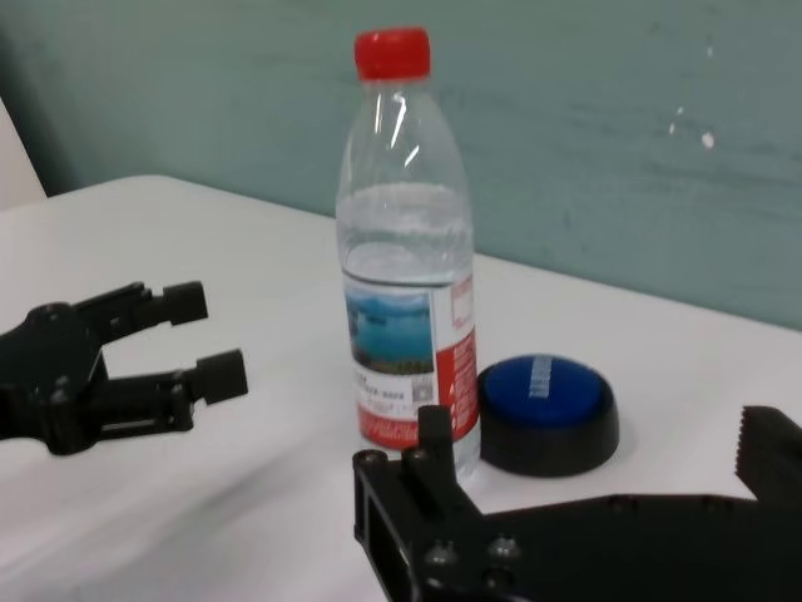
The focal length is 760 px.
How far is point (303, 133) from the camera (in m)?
0.80
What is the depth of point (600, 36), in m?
0.55
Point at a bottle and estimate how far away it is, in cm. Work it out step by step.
Location: (405, 225)
Edge pixels: (340, 256), (472, 251)
Span in the image = sqrt((472 - 340)**2 + (256 - 251)**2) = 132 px
Actual span ~ 6.0 cm
Depth = focal length * actual span / span in the image = 760 * 6.0 / 132 = 34.5 cm
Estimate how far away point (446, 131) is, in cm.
33.6
